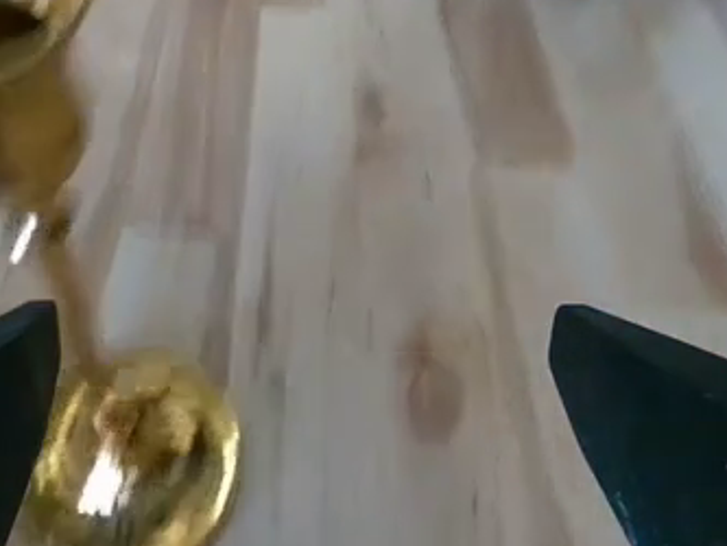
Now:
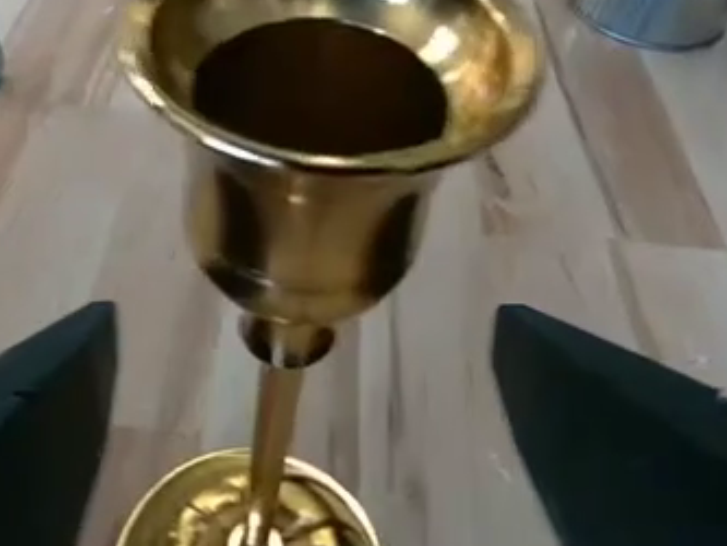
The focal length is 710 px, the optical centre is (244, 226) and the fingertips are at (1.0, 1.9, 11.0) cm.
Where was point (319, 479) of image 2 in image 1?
[186, 370]
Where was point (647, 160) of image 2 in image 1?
[515, 90]
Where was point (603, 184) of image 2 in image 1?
[468, 114]
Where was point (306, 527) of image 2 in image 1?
[155, 406]
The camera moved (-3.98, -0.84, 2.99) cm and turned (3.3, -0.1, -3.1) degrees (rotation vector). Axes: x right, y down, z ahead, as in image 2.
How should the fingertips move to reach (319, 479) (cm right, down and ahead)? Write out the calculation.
Match in image 1: (186, 370)
Lens distortion: small
Corrected for the turn = (186, 370) rotated by (-3.3, 0.1, 3.1) degrees = (178, 410)
Parallax in x = 178 - 319 = -141 px
Pixels from centre = 178 - 244 = -66 px
Depth = (focal length * move right - pixels from centre * move ahead) / parallax = (710 * (-3.98) - (-66) * 2.99) / (-141) = (-2825.8 - (-197.34)) / (-141) = -2628.46 / (-141) = 18.6 cm
Right of the camera = (x - centre x) * depth / focal length = (319 - 244) * 18.6 / 710 = 2.0 cm
Down from the camera = (y - centre y) * depth / focal length = (479 - 226) * 18.6 / 710 = 6.6 cm
From the fingertips = (right, down, depth) - fingertips = (2.0, 6.6, 18.6) - (1.0, 1.9, 11.0) = (1.0, 4.7, 7.6) cm
Would the fingertips close on that exact spot? no
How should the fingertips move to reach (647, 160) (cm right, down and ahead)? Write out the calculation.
Match in image 1: (515, 90)
Lens distortion: small
Corrected for the turn = (515, 90) rotated by (-3.3, 0.1, 3.1) degrees = (520, 147)
Parallax in x = 520 - 647 = -127 px
Pixels from centre = 520 - 244 = 276 px
Depth = (focal length * move right - pixels from centre * move ahead) / parallax = (710 * (-3.98) - 276 * 2.99) / (-127) = (-2825.8 - 825.24) / (-127) = -3651.04 / (-127) = 28.7 cm
Right of the camera: about 16.4 cm
Down from the camera: about -2.7 cm
From the fingertips = (right, down, depth) - fingertips = (16.4, -2.7, 28.7) - (1.0, 1.9, 11.0) = (15.4, -4.6, 17.7) cm
Would the fingertips close on that exact spot? no
